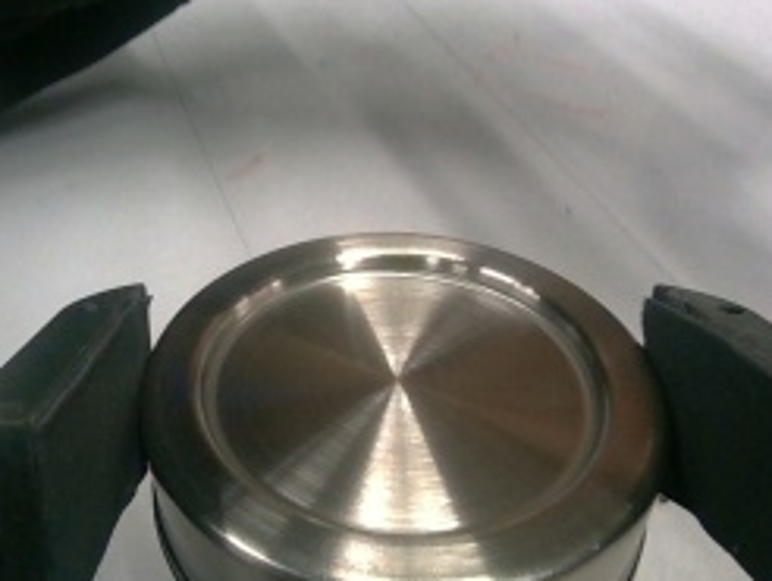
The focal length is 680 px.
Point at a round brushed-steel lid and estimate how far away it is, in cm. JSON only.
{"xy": [403, 422], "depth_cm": 8.2}
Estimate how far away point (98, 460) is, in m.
0.08
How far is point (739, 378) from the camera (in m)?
0.07
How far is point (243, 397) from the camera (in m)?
0.09
